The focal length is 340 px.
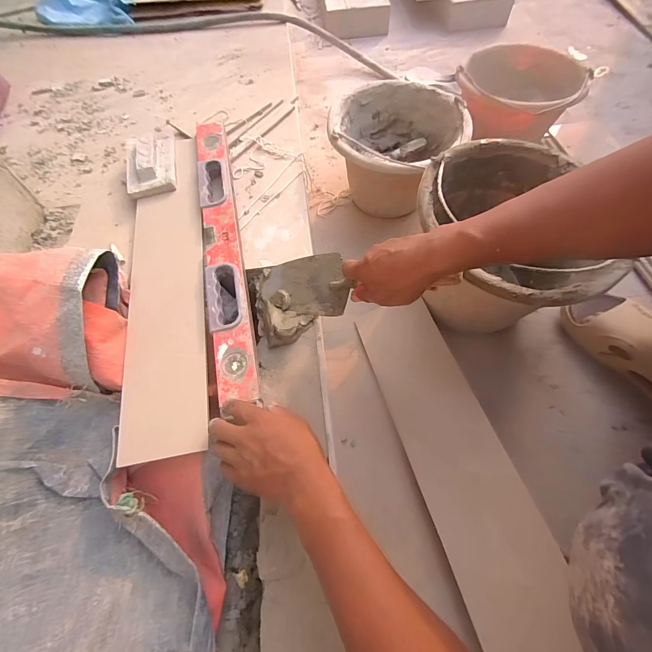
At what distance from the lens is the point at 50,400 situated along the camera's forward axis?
448 mm

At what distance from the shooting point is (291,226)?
0.574m

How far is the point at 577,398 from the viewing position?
51.3 centimetres

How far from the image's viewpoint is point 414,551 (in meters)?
0.429

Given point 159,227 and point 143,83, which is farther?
point 143,83

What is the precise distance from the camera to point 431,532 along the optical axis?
44.4 cm

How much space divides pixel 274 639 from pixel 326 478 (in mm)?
177

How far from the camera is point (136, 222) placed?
58.6cm

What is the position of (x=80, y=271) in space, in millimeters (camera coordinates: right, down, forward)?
(-299, -66, 411)

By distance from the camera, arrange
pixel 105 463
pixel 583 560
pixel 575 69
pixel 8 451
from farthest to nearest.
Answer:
pixel 575 69
pixel 105 463
pixel 8 451
pixel 583 560

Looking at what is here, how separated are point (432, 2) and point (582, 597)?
143.9 cm

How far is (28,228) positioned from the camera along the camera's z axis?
0.573 metres

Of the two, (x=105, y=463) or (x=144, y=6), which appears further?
(x=144, y=6)

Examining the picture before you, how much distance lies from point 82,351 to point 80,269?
0.103m

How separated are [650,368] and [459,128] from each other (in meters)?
0.481

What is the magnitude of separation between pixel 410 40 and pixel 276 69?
19.71 inches

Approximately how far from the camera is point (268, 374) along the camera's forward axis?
47.2 cm

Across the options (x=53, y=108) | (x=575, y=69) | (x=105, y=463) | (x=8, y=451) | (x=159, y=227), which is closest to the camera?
(x=8, y=451)

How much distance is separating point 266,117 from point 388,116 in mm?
249

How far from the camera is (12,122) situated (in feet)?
2.469

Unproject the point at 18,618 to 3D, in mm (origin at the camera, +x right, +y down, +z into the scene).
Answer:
(-333, 316, 365)

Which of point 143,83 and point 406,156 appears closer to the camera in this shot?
point 406,156

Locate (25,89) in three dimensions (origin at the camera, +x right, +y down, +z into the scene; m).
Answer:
(-0.718, -0.565, 0.807)
